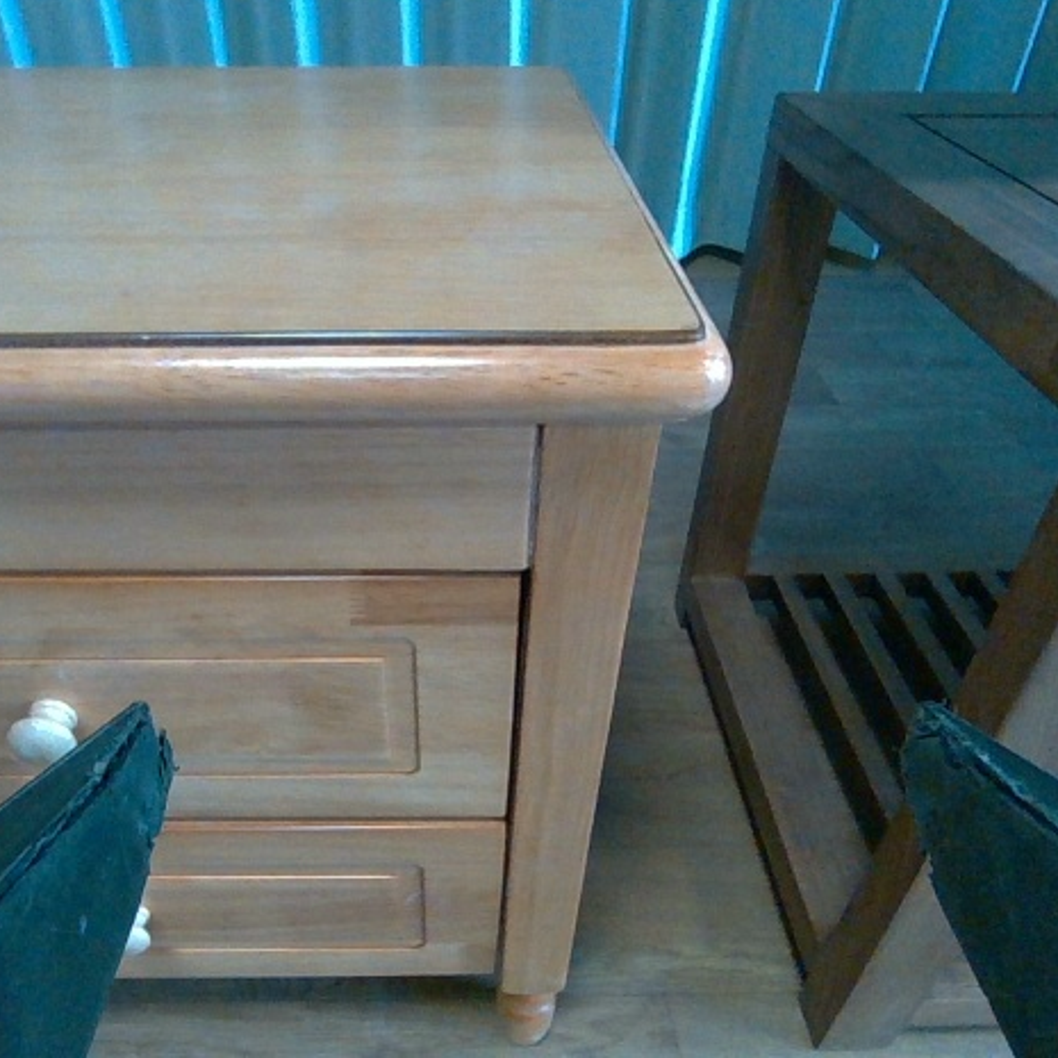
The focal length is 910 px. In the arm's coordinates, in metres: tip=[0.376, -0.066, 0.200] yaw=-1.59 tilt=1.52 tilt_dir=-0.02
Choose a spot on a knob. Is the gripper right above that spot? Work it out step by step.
Knob: at (39, 738)
Going straight down, the gripper lands at: (506, 910)
Error right in the picture: about -0.164 m
Error up in the picture: about 0.170 m
Picture right, in the arm's axes = (cos(yaw), sin(yaw)) = (cos(-1.59), sin(-1.59)) = (-0.019, -1.000)
Picture up, in the arm's axes = (-sin(yaw), cos(yaw)) = (1.000, -0.019)
Move = error right * picture right + error up * picture up = -0.164 * (-0.019, -1.000) + 0.170 * (1.000, -0.019) = (0.173, 0.161) m
Target = tip + move = (0.376, -0.066) + (0.173, 0.161) = (0.549, 0.095) m
Distance to move = sqrt(0.173^2 + 0.161^2) = 0.236 m
Lined up (within 0.02 m)? 0.236 >= 0.02, so no
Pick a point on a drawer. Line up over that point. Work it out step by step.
Drawer: at (14, 499)
Going straight down, the gripper lands at: (506, 910)
Error right in the picture: about -0.147 m
Error up in the picture: about 0.175 m
Picture right, in the arm's axes = (cos(yaw), sin(yaw)) = (cos(-1.59), sin(-1.59)) = (-0.019, -1.000)
Picture up, in the arm's axes = (-sin(yaw), cos(yaw)) = (1.000, -0.019)
Move = error right * picture right + error up * picture up = -0.147 * (-0.019, -1.000) + 0.175 * (1.000, -0.019) = (0.178, 0.144) m
Target = tip + move = (0.376, -0.066) + (0.178, 0.144) = (0.554, 0.078) m
Distance to move = sqrt(0.178^2 + 0.144^2) = 0.229 m
Lined up to begin with (within 0.02 m)? 0.229 >= 0.02, so no
